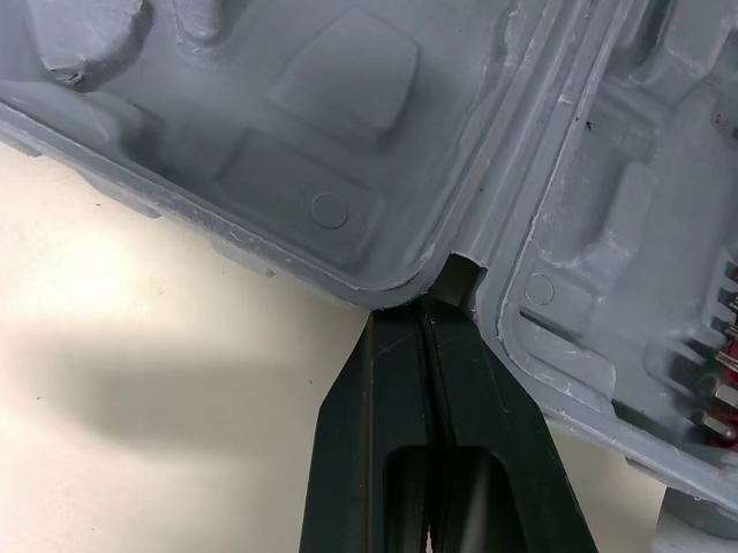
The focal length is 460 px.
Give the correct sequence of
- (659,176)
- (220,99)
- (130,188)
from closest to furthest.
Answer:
(130,188), (220,99), (659,176)

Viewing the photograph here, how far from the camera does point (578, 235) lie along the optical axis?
107 millimetres

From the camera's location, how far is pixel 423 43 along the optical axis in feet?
0.367

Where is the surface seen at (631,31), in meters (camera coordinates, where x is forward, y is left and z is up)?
(0.120, -0.069, 0.065)

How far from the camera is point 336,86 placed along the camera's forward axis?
10.3 cm

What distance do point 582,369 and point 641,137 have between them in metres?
0.071

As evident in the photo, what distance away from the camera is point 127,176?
0.076m

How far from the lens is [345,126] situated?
0.102 meters

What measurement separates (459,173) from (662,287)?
63mm

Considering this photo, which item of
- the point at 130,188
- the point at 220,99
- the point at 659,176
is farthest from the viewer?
the point at 659,176

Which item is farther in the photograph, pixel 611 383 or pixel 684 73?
pixel 684 73

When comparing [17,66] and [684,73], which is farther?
[684,73]

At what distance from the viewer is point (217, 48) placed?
0.327ft

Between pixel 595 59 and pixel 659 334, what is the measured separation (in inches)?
2.65

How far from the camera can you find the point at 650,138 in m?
0.120

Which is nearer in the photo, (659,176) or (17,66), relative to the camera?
(17,66)

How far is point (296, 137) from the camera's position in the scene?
3.93 inches

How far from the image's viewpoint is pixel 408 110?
10.6 cm

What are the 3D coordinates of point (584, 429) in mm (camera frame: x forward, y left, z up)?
(83, -39, -29)

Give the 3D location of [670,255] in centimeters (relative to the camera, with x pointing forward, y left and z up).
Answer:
(11.5, -7.6, 0.5)

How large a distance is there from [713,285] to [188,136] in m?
0.131

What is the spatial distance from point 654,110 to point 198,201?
11.9 cm

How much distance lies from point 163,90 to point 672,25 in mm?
129
